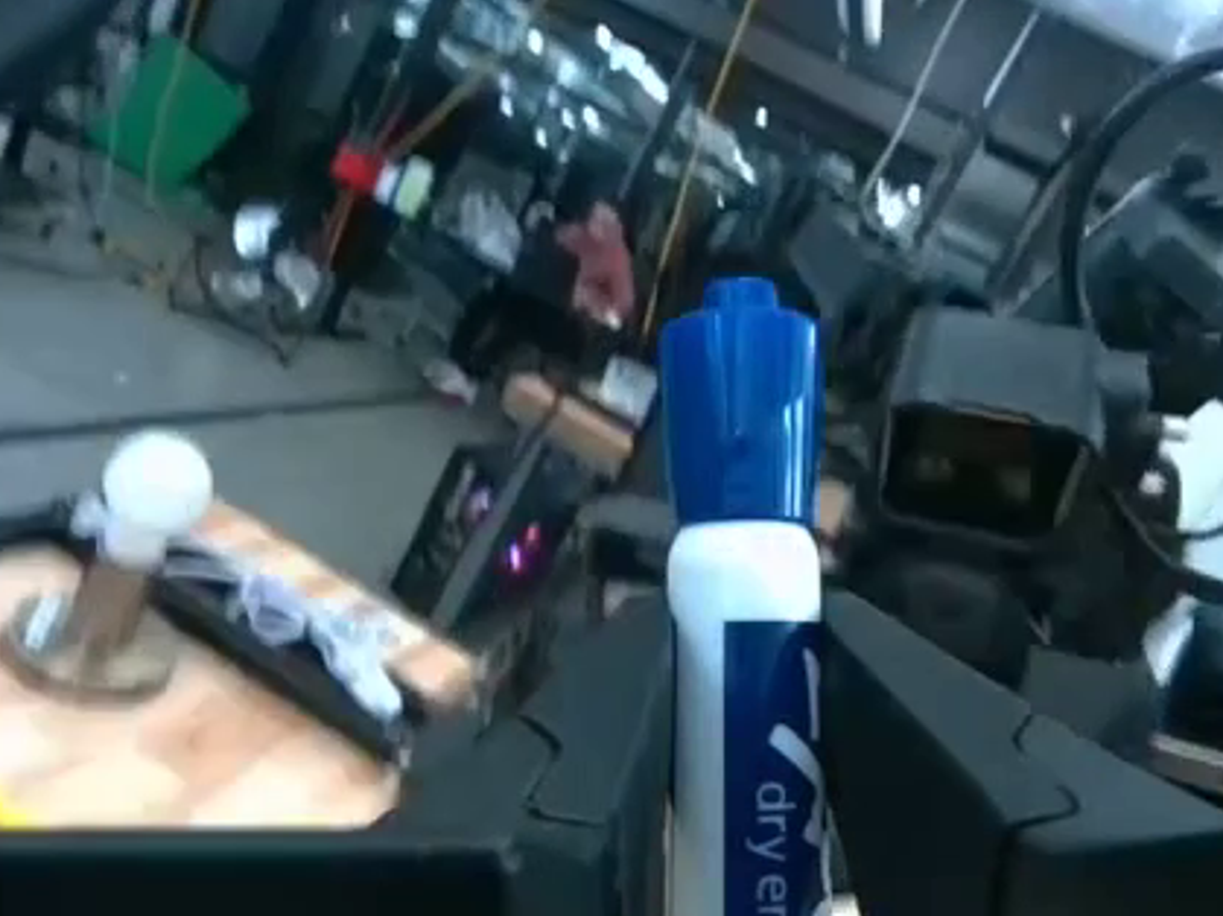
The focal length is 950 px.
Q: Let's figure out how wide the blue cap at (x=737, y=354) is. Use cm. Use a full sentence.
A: To grasp the blue cap at (x=737, y=354), the gripper must open about 1.7 cm.
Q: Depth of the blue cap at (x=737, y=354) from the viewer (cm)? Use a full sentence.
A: Seen from the camera, the blue cap at (x=737, y=354) lies at a depth of 9.9 cm.
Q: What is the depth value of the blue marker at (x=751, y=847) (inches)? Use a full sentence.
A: From where the picture was taken, the blue marker at (x=751, y=847) is about 3.5 in away.
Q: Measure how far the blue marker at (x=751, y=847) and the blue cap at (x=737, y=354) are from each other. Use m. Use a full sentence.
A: The estimated distance from the blue cap at (x=737, y=354) to the blue marker at (x=751, y=847) is 0.049 m.
